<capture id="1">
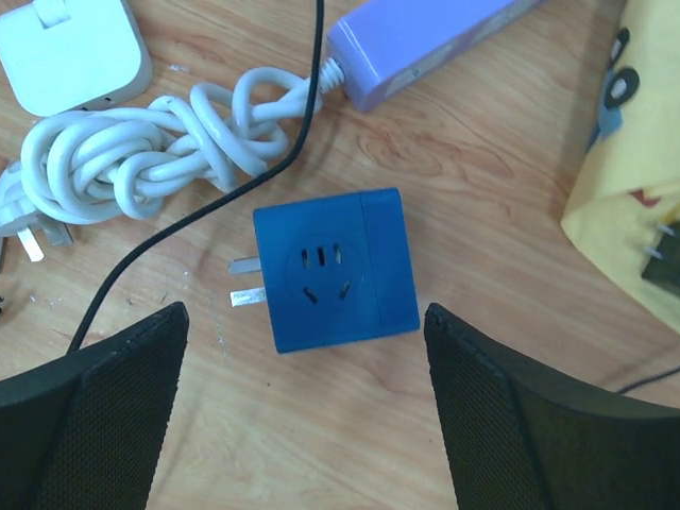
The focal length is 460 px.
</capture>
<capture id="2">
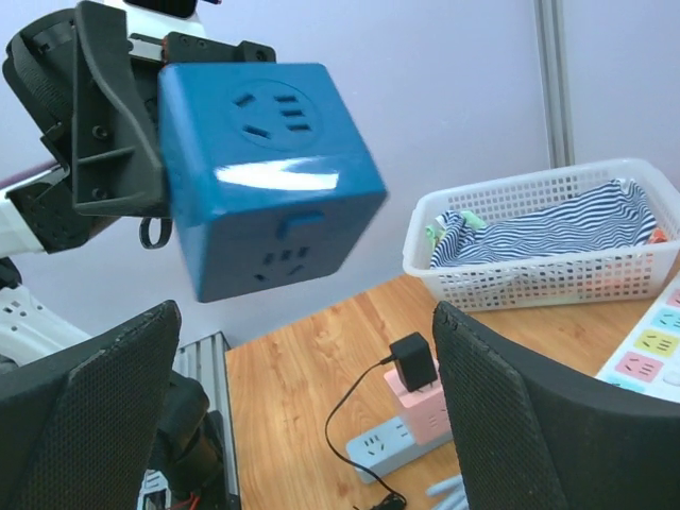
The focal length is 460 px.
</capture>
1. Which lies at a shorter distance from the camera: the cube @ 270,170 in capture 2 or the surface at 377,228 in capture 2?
The cube @ 270,170 in capture 2.
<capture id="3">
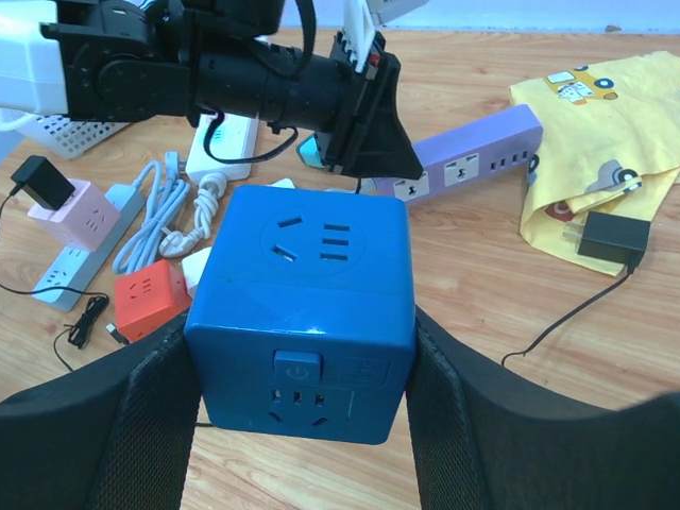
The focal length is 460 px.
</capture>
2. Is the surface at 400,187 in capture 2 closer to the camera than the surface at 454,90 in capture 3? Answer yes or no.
No.
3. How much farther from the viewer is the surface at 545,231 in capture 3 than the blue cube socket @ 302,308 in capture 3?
0.329 metres.
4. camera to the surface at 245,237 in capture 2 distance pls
0.135 metres.
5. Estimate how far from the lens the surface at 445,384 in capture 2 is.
0.135 metres.
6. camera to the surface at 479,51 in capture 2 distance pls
0.776 metres.
